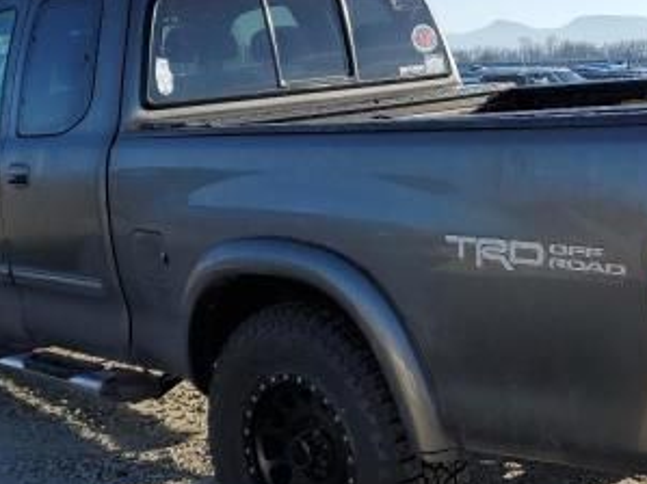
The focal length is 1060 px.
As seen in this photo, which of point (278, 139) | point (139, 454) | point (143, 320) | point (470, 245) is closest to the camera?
point (470, 245)

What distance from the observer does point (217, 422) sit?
11.8 ft

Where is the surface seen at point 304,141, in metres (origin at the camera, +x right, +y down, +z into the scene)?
(-0.06, -0.30, 3.24)

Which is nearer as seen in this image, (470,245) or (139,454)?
(470,245)

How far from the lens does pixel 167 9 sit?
4.15m

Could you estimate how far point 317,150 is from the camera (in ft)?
10.5

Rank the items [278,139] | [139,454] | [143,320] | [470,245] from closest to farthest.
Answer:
[470,245], [278,139], [143,320], [139,454]

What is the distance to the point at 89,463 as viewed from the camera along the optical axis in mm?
4721

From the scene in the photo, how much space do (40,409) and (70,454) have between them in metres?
0.74

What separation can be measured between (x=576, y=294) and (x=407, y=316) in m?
0.55

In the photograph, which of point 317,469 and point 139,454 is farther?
point 139,454

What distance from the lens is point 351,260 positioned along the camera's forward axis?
3099 mm

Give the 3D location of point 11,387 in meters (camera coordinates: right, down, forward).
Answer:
(-1.69, 0.80, 5.92)

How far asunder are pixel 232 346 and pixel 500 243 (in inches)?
45.5

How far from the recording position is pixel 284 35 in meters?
4.47

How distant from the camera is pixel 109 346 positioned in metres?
4.20

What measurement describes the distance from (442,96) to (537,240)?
2248 mm

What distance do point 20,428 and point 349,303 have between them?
2.76 metres

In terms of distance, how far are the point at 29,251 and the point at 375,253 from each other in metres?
1.97

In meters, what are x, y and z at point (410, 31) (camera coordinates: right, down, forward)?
(0.41, -0.99, 5.04)

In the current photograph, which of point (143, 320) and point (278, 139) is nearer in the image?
point (278, 139)

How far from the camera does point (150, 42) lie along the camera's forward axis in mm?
4079

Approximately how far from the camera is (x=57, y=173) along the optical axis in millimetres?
4205
